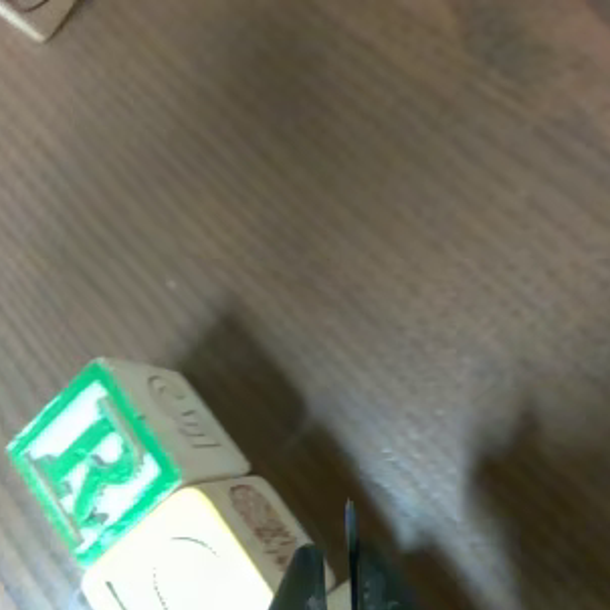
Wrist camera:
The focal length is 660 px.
### Could a parallel gripper set to 2 cm close around the cube at 128,441? Return a boolean.
False

### Give the depth of the cube at 128,441 relative to the camera. Answer in cm. No need to be exact.
Around 12 cm.

